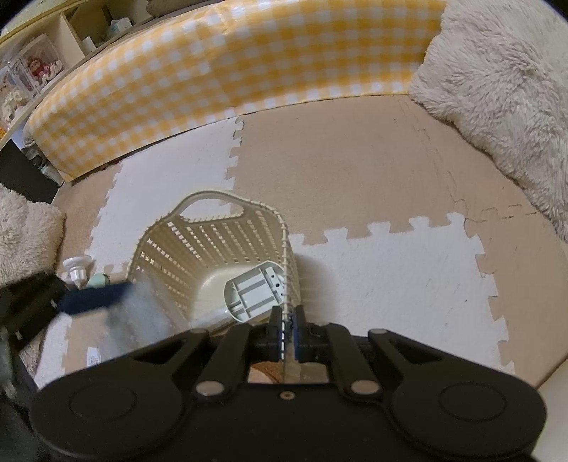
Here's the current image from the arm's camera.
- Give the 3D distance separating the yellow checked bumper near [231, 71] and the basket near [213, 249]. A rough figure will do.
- Around 303mm.
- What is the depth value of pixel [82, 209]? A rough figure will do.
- Depth: 440mm.
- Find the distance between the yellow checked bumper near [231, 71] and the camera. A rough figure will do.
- 353mm or so.
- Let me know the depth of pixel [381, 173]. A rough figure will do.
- Its depth is about 309mm.
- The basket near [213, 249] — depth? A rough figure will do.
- 254mm or so.
